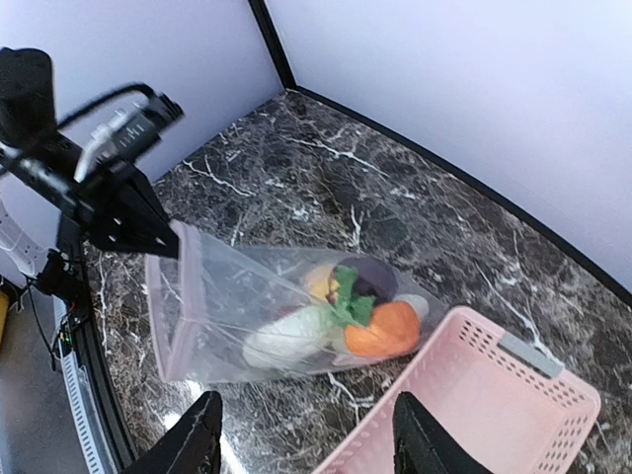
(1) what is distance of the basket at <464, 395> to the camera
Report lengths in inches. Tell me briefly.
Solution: Relative to the camera, the basket at <464, 395> sits at a depth of 13.9 inches.
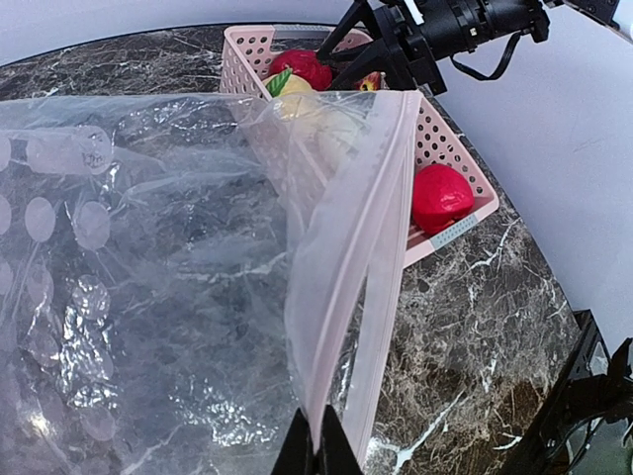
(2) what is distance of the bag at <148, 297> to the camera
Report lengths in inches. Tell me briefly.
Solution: Relative to the camera, the bag at <148, 297> sits at a depth of 9.7 inches.
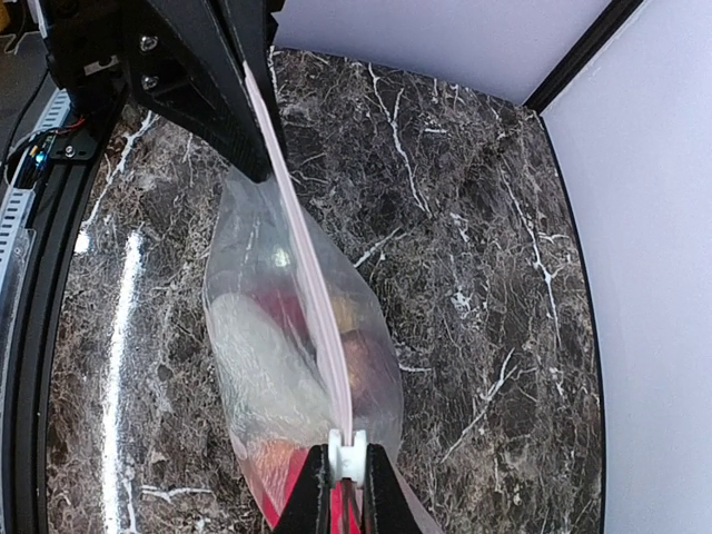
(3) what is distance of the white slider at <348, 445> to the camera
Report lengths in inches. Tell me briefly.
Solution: Relative to the camera, the white slider at <348, 445> sits at a depth of 3.4 inches.
